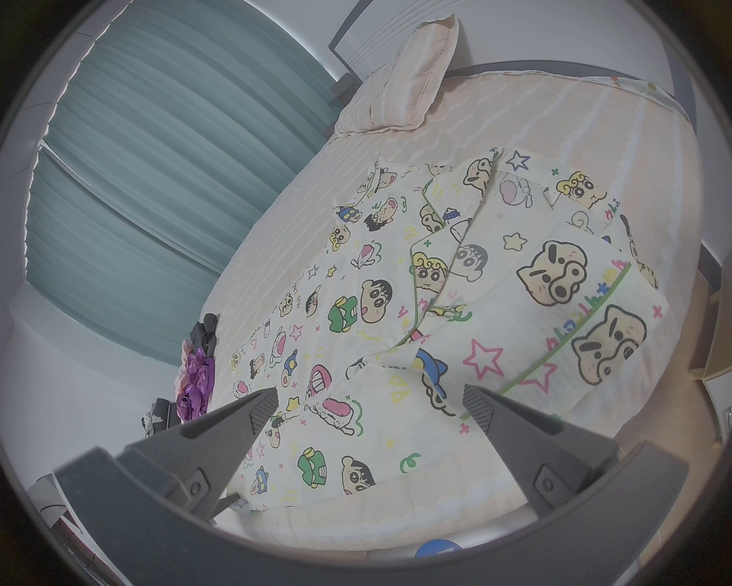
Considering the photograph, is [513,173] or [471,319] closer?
[471,319]

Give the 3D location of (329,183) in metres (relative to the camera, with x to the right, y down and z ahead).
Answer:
(-0.106, -0.323, 0.531)

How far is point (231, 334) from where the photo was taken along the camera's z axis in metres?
0.525

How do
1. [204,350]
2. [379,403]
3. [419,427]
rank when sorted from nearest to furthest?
[419,427] → [379,403] → [204,350]

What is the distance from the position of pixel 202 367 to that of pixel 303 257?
20.25 inches

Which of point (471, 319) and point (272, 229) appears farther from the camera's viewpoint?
point (272, 229)

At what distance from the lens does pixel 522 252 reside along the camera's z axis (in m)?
0.143

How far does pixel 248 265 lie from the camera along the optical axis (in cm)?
73.6

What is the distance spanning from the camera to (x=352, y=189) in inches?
16.19

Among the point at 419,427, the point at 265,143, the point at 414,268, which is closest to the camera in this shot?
the point at 419,427

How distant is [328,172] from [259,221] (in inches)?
28.58

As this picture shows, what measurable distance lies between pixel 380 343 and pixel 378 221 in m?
0.178

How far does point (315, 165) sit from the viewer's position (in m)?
0.851

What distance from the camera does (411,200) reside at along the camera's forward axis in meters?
0.234

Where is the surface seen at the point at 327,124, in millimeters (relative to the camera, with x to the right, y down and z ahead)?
(-297, -1303, 1225)

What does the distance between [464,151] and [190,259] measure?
6.264 feet

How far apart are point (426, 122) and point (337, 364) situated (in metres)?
0.541

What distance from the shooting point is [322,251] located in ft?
1.125

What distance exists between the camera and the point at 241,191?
120.7 centimetres

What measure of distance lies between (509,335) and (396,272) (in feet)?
0.437

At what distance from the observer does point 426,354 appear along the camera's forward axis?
0.427 feet

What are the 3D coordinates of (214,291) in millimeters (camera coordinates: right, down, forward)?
(-1086, -13, 1198)
